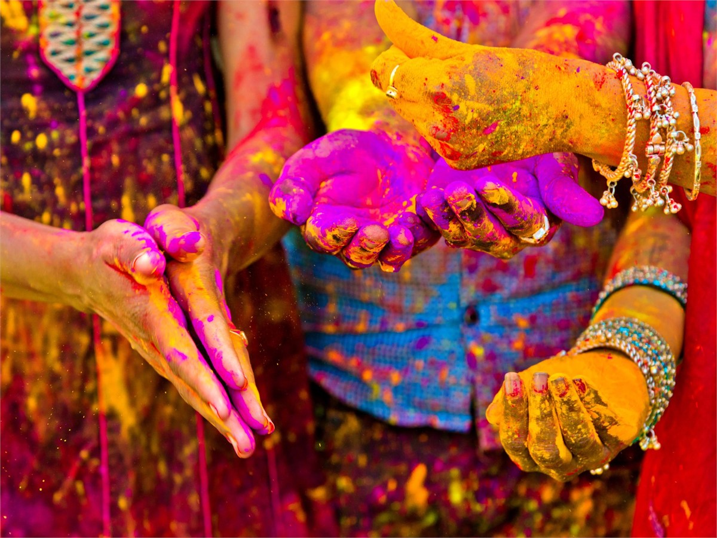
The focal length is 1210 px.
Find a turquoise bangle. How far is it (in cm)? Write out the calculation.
Pixel: (645, 280)
Endpoints: (602, 289), (686, 283)
Size in pixels = √((686 - 602)² + (289 - 283)²) = 84 px
Actual size ≈ 5.3 cm
Distance from the camera = focal length · actual size / size in pixels = 1210 · 5.3 / 84 = 76.3 cm
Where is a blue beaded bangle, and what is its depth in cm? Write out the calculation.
Pixel: (639, 355)
Endpoints: (612, 319), (658, 447)
Size in pixels = √((658 - 612)² + (447 - 319)²) = 136 px
Actual size ≈ 8.1 cm
Distance from the camera = focal length · actual size / size in pixels = 1210 · 8.1 / 136 = 72.1 cm
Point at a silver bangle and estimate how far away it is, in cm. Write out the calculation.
Pixel: (698, 146)
Endpoints: (689, 82), (696, 197)
Size in pixels = √((696 - 689)² + (197 - 82)²) = 115 px
Actual size ≈ 6.0 cm
Distance from the camera = focal length · actual size / size in pixels = 1210 · 6.0 / 115 = 63.1 cm
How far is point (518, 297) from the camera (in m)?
0.808
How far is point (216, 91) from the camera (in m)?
0.826
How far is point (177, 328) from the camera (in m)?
0.618
